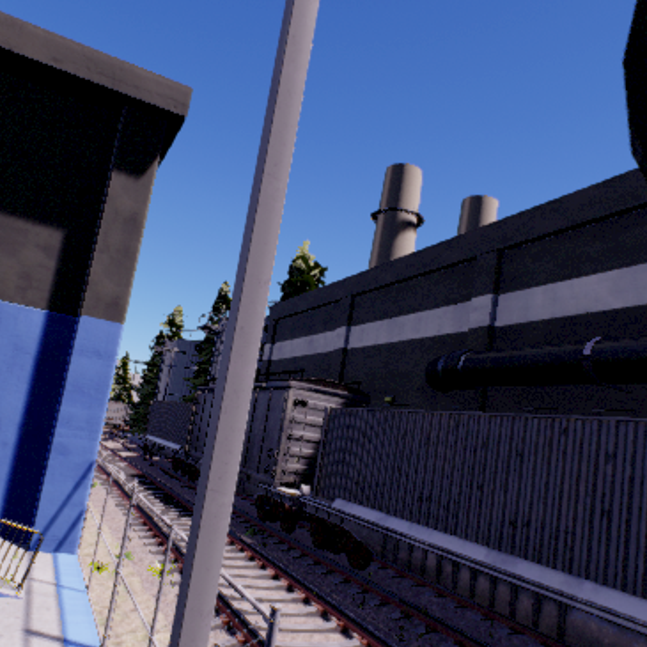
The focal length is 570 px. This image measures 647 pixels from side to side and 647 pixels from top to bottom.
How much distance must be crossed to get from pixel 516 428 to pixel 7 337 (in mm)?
10428

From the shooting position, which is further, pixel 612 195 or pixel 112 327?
pixel 612 195

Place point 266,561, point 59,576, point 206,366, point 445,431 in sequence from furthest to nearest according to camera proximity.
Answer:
point 206,366, point 266,561, point 445,431, point 59,576

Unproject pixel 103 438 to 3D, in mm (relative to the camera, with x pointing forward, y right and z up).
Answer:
(55844, -22585, -11885)

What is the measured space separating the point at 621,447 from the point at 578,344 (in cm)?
558

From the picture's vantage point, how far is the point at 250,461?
19577 mm

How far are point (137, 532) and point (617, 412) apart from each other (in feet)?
40.5

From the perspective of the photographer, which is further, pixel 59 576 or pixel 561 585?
pixel 59 576

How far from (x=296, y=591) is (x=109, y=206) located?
30.6 feet

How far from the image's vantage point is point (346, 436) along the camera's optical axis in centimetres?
1506

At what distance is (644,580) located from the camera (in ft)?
25.1

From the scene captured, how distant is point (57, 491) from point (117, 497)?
27.5 ft

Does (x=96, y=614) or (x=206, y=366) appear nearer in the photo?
(x=96, y=614)

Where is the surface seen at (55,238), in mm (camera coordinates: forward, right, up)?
(12460, -6051, 1886)

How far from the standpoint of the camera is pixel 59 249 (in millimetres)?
12468

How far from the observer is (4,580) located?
26.3ft

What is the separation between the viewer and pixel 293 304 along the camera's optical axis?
3219 cm

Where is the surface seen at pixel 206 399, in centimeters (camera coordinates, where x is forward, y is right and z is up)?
(2613, -556, -364)

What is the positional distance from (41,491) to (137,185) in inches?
279

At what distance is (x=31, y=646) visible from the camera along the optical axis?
22.2 ft

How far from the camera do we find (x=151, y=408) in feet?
130

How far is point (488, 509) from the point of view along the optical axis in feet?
33.6

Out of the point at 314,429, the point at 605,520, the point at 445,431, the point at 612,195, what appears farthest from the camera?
the point at 314,429
